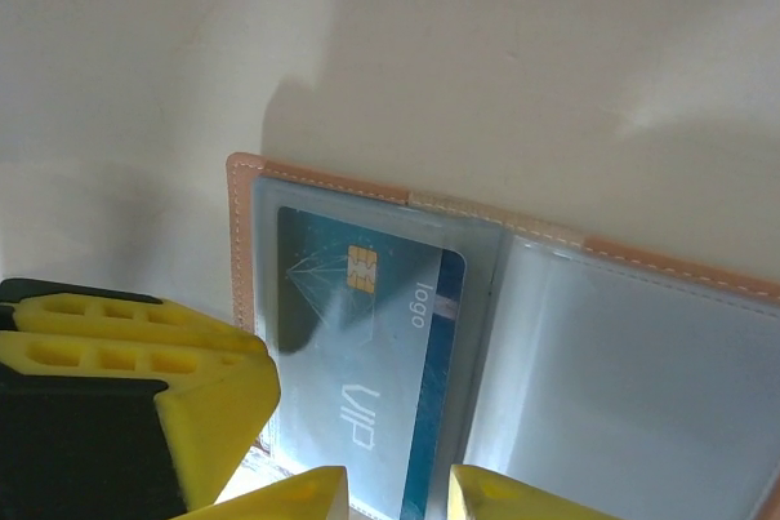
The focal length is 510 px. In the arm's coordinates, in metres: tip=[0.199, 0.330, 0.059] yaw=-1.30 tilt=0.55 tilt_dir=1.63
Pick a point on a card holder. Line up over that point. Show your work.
Card holder: pixel (624, 380)
Spot straight below the gripper: (479, 399)
Offset right in the picture ≈ 0.031 m
Offset up in the picture ≈ 0.011 m
Picture right, in the arm's axes = (cos(yaw), sin(yaw)) = (cos(-1.30), sin(-1.30)) = (0.267, -0.964)
Picture up, in the arm's axes = (-sin(yaw), cos(yaw)) = (0.964, 0.267)
Move = offset right × picture right + offset up × picture up = 0.031 × (0.267, -0.964) + 0.011 × (0.964, 0.267) = (0.019, -0.027) m
Target = tip + move = (0.199, 0.330) + (0.019, -0.027) = (0.218, 0.303) m
Length of the move = √(0.019² + (-0.027)²) = 0.033 m
Already lined up (within 0.02 m)? 0.033 ≥ 0.02, so no
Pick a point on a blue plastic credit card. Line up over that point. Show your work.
Blue plastic credit card: pixel (366, 297)
Spot straight below the gripper: (479, 399)
Offset right in the picture ≈ -0.029 m
Offset up in the picture ≈ 0.024 m
Picture right, in the arm's axes = (cos(yaw), sin(yaw)) = (cos(-1.30), sin(-1.30)) = (0.267, -0.964)
Picture up, in the arm's axes = (-sin(yaw), cos(yaw)) = (0.964, 0.267)
Move = offset right × picture right + offset up × picture up = -0.029 × (0.267, -0.964) + 0.024 × (0.964, 0.267) = (0.015, 0.034) m
Target = tip + move = (0.199, 0.330) + (0.015, 0.034) = (0.214, 0.364) m
Length of the move = √(0.015² + 0.034²) = 0.037 m
Already lined up (within 0.02 m)? 0.037 ≥ 0.02, so no
